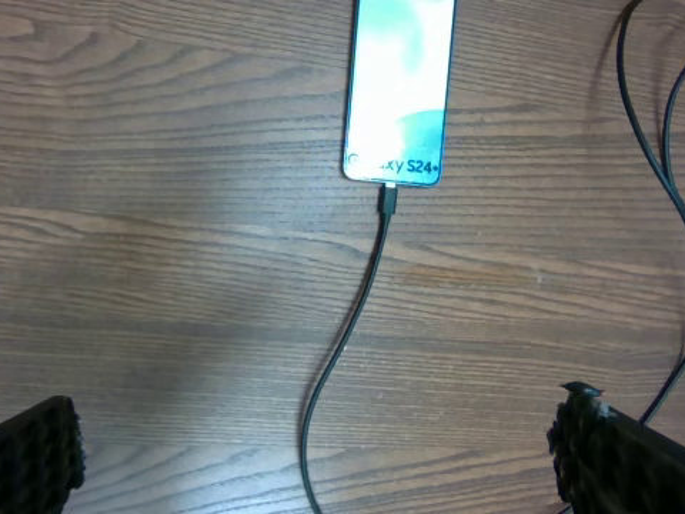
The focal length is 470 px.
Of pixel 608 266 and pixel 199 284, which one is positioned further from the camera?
pixel 608 266

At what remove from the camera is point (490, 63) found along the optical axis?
1.211 ft

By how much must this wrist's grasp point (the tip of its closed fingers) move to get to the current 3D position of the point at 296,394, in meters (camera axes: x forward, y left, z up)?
(0.251, 0.026, -0.069)

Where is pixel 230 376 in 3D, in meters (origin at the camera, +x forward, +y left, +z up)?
(0.333, 0.082, -0.087)

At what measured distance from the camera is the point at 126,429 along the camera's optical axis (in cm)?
31.6

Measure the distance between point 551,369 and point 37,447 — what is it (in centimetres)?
40.2

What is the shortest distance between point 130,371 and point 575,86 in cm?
40.8

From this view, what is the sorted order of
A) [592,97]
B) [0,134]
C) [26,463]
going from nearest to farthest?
[26,463], [0,134], [592,97]

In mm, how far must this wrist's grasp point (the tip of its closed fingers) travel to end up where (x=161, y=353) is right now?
256

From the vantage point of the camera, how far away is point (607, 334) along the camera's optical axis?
41.2 cm

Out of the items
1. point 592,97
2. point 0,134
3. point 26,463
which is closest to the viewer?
point 26,463

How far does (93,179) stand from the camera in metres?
0.300

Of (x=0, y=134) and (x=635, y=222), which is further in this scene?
(x=635, y=222)

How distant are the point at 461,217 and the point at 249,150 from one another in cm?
17.1

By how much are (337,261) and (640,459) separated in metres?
0.278

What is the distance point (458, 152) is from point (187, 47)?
21.3 cm

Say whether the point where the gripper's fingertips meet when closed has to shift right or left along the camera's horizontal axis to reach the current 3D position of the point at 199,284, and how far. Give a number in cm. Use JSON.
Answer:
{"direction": "left", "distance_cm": 9.3}

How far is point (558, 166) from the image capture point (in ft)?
1.279

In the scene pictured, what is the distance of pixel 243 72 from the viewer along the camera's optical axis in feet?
1.054

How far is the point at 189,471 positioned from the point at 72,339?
0.419 ft

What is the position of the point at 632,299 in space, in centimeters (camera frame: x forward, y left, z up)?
(41.6, -24.7, -3.6)

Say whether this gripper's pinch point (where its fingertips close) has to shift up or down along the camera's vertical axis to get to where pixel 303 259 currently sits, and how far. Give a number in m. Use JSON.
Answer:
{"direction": "up", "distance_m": 0.032}

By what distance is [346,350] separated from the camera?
354 mm

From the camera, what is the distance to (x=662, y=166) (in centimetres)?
41.4

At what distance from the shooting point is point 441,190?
1.198 feet

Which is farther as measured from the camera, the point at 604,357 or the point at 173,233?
the point at 604,357

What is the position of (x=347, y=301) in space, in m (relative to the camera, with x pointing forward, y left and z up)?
(0.351, -0.003, -0.034)
